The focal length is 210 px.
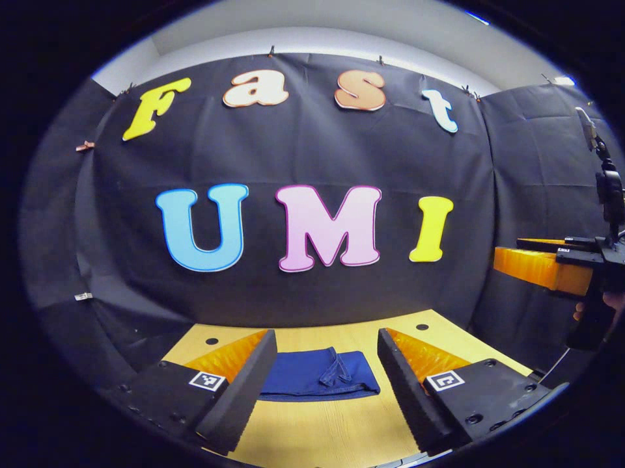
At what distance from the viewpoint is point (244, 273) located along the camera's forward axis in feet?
2.08

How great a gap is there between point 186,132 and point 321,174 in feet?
1.52

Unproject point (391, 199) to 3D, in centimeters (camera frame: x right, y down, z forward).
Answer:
(24.5, -12.2, 60.7)

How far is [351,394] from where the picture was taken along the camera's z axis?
39.3cm

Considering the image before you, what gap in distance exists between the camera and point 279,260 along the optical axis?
628mm

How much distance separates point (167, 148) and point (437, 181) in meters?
0.91

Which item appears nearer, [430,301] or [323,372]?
[323,372]

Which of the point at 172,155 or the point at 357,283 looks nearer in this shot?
the point at 172,155

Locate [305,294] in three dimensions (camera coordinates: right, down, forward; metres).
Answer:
(-0.025, 0.234, 0.678)

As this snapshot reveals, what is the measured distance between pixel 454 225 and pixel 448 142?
1.199 ft

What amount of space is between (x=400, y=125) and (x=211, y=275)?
2.736ft

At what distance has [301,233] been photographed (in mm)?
607

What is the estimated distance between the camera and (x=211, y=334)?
69.4cm

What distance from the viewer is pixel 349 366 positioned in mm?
521

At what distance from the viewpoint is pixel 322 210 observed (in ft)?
1.95

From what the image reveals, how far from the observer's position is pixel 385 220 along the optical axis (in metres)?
0.63
